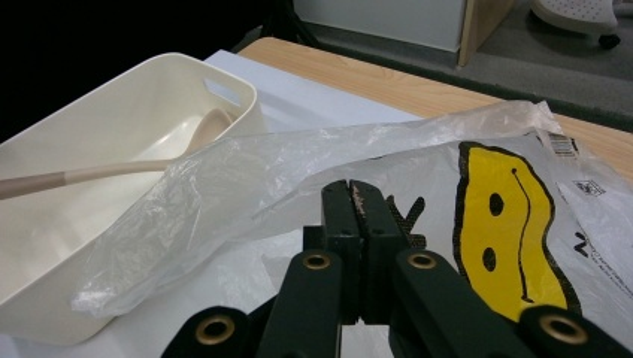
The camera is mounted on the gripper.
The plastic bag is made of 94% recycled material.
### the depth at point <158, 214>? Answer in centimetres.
Approximately 24.2 centimeters

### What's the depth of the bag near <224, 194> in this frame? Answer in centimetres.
Approximately 25.1 centimeters

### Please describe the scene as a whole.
A black gripper reaches over a table on which a crinkled, translucent plastic bag with a yellow face design is spread out. To the left is a cream-coloured container with a utensil inside it, partly overlapped by the bag. Grey flooring and part of a wheeled chair base are visible in the background.

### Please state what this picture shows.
The picture shows a dark gripper in front of a printed plastic bag, beside a cream-coloured container holding a long-handled utensil.

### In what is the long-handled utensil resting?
The long-handled utensil is resting in the cream-coloured container.

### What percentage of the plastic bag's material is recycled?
94%

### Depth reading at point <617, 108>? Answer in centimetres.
Approximately 110.6 centimeters

